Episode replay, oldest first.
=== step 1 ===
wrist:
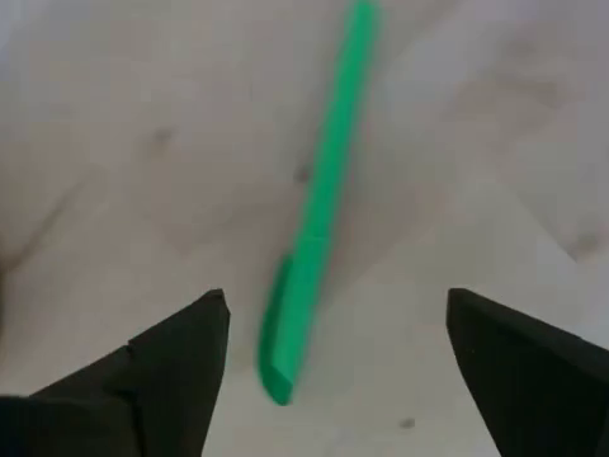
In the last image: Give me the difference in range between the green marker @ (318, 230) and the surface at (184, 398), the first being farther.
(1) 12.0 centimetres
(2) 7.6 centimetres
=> (2) 7.6 centimetres
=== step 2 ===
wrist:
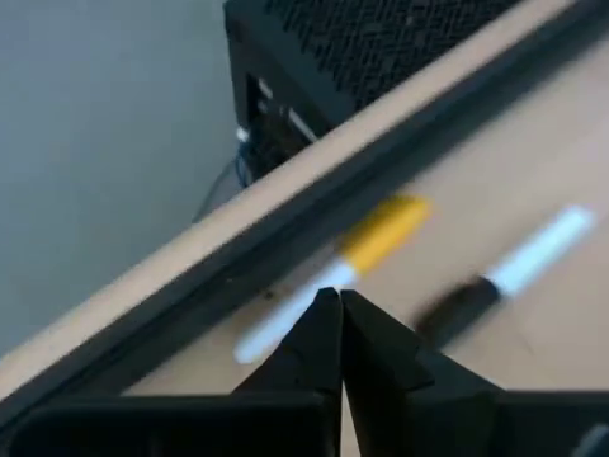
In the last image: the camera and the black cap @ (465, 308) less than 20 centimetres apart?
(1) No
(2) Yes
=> (2) Yes
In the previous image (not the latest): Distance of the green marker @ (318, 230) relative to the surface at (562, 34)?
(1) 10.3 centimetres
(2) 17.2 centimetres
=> (1) 10.3 centimetres
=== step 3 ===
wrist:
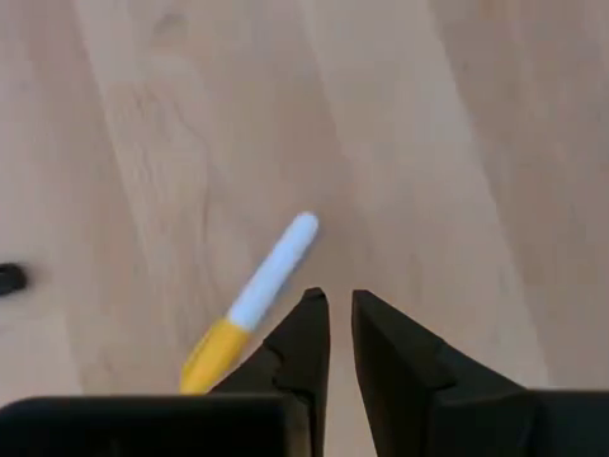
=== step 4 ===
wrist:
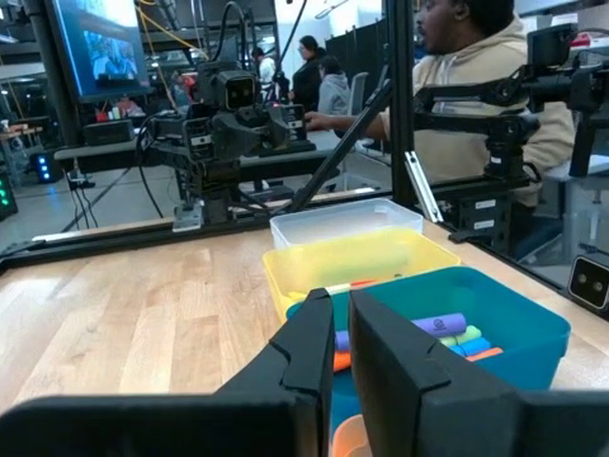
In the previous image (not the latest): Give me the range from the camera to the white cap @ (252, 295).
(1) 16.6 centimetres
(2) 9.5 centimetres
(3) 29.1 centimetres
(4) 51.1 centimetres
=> (1) 16.6 centimetres
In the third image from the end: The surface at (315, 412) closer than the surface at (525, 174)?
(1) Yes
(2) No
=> (1) Yes
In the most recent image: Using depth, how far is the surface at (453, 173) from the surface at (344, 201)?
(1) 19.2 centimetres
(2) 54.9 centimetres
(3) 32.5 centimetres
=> (3) 32.5 centimetres
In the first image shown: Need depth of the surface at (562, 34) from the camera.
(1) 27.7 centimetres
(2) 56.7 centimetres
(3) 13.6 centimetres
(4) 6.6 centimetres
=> (3) 13.6 centimetres
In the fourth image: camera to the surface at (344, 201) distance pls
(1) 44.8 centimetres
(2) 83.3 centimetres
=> (2) 83.3 centimetres
